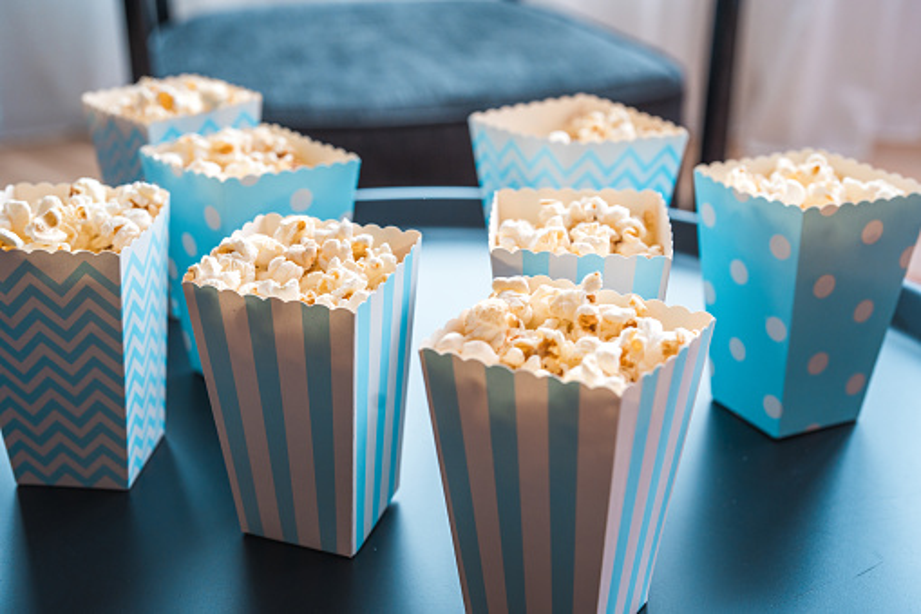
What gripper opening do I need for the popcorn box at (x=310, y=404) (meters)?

0.07 meters wide.

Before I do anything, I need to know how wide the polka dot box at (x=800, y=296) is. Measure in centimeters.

That'd be about 8 centimeters.

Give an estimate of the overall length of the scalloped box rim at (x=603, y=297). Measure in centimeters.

Roughly 11 centimeters.

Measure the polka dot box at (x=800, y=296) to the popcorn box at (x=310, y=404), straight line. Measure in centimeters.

Somewhere around 21 centimeters.

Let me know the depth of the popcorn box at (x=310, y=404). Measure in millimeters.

Its depth is about 541 millimeters.

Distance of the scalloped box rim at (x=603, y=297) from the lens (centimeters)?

Approximately 54 centimeters.

